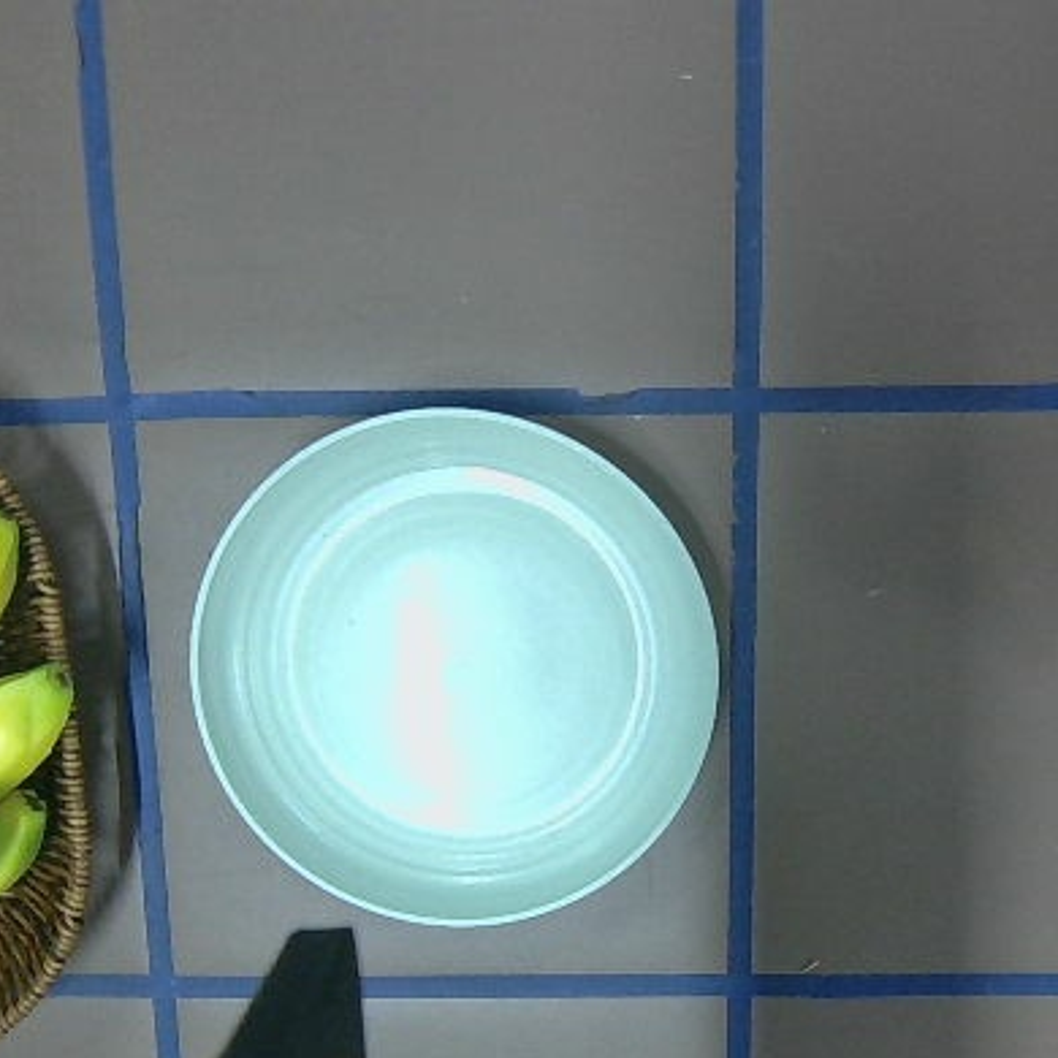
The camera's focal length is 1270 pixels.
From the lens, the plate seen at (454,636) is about 0.49m away.
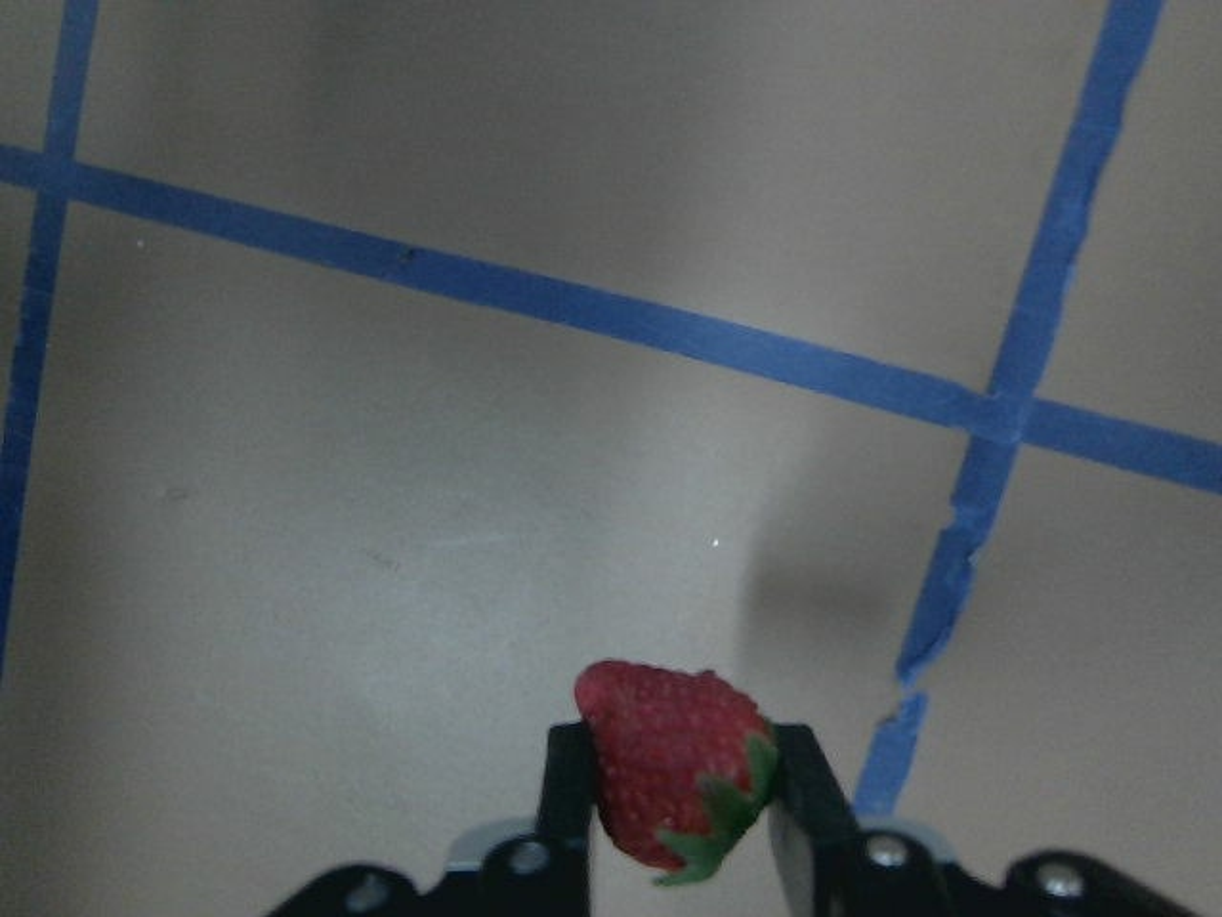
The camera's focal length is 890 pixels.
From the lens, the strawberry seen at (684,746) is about 0.14m away.
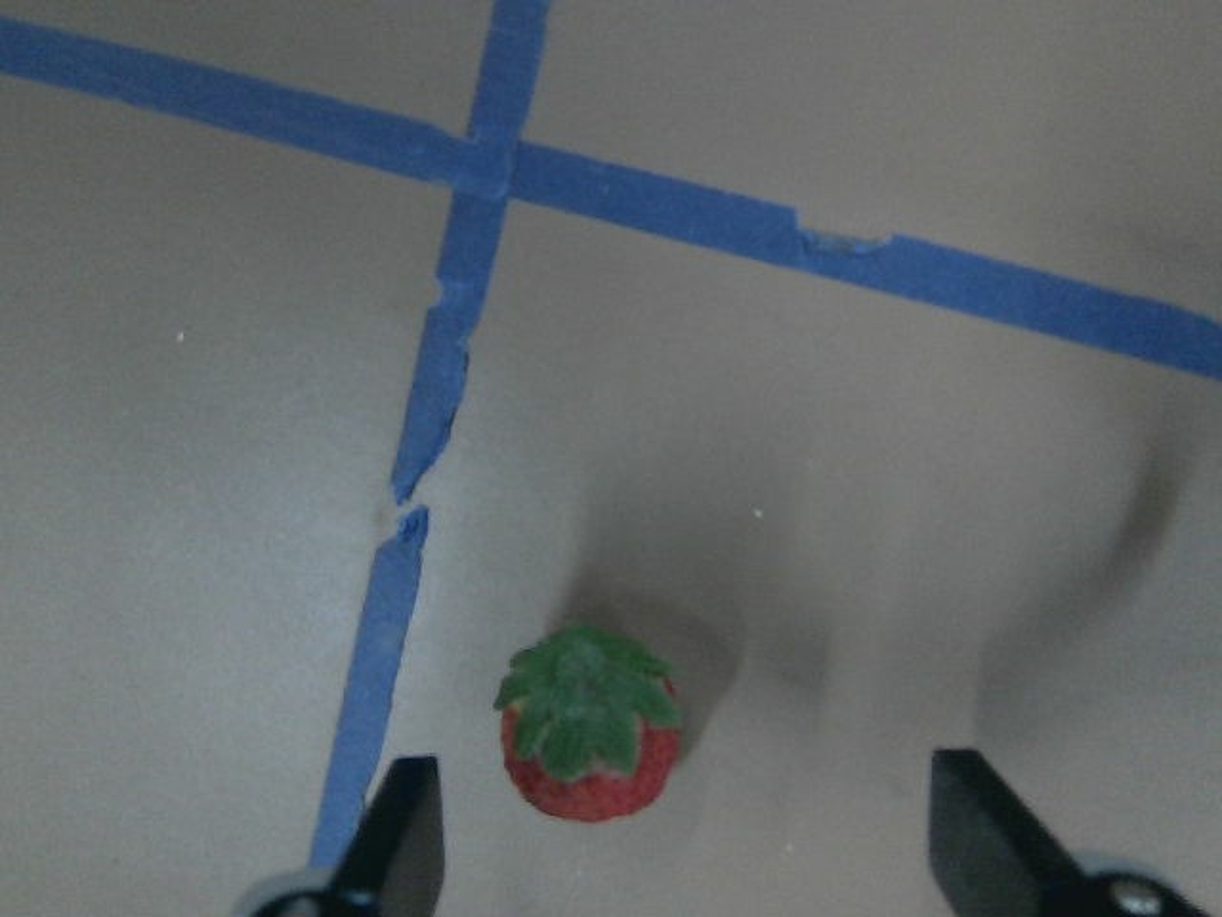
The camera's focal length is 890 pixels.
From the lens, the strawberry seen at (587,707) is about 0.14m away.
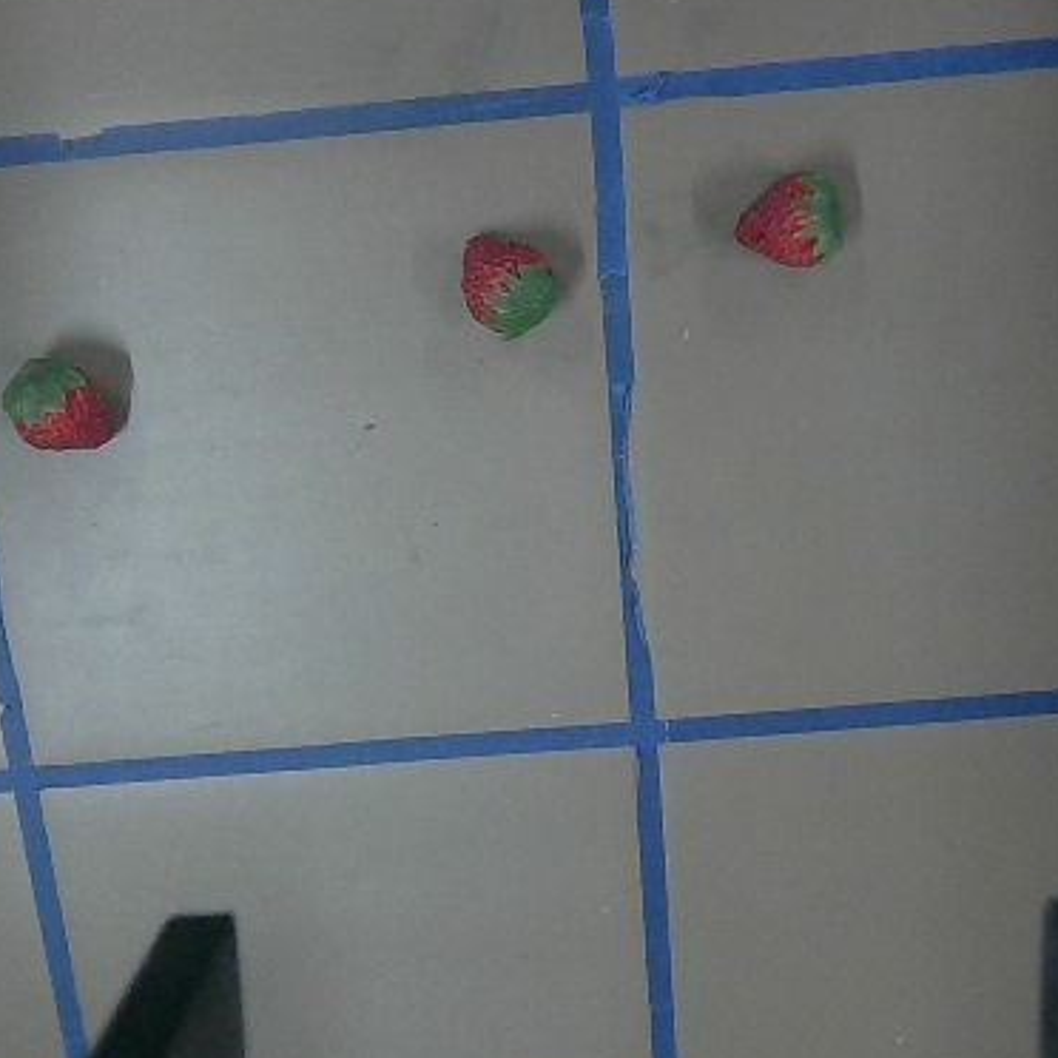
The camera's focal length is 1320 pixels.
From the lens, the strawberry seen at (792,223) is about 0.44m away.
